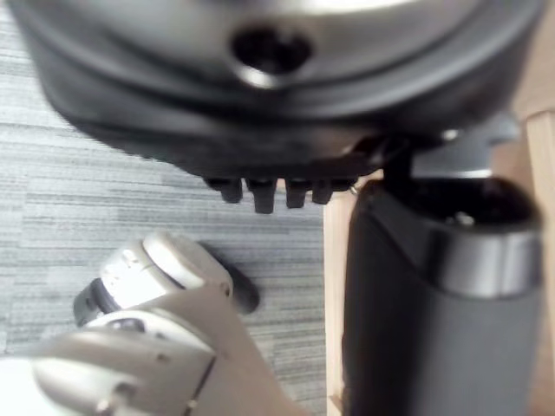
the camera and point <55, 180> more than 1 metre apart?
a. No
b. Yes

a

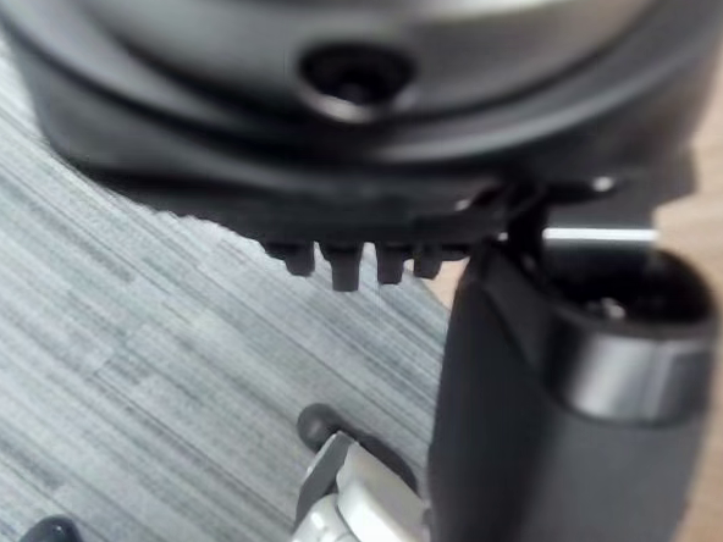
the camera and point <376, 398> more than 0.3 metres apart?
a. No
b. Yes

b

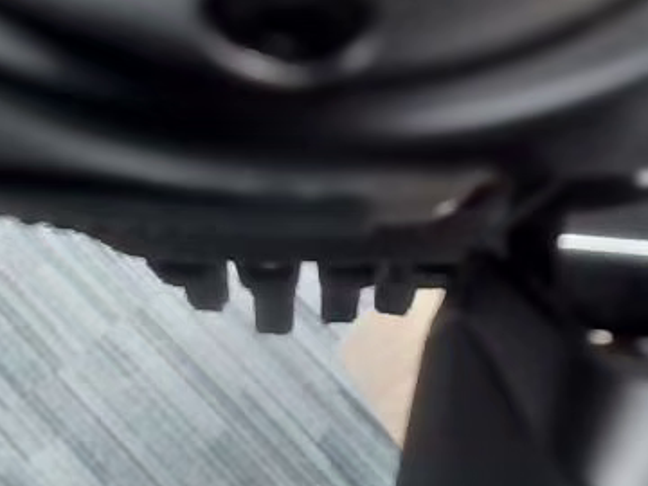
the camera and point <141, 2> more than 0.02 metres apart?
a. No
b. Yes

b

